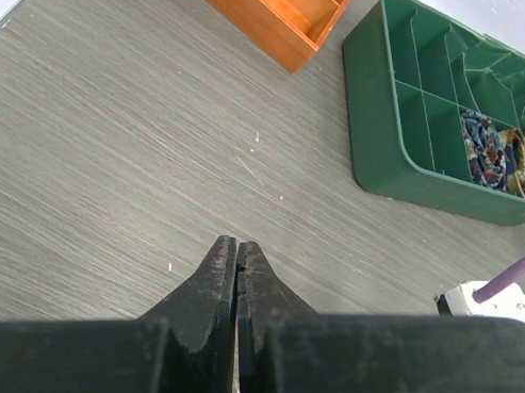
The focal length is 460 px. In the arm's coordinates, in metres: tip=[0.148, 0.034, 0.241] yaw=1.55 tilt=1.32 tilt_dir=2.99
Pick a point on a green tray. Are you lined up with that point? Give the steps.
Green tray: at (400, 146)
Where the gripper would land, going straight down: (90, 332)
Error right in the image ≈ 0.250 m
Error up in the image ≈ 0.180 m
Image right, in the arm's axes = (cos(yaw), sin(yaw)) = (cos(1.55), sin(1.55)) = (0.021, 1.000)
Image up, in the arm's axes = (-sin(yaw), cos(yaw)) = (-1.000, 0.021)
Move = error right · image right + error up · image up = 0.250 · (0.021, 1.000) + 0.180 · (-1.000, 0.021) = (-0.175, 0.254) m
Goal = tip + move = (0.148, 0.034) + (-0.175, 0.254) = (-0.027, 0.288) m
Distance to move = √((-0.175)² + 0.254²) = 0.308 m
Lined up (within 0.02 m)? 0.308 ≥ 0.02, so no
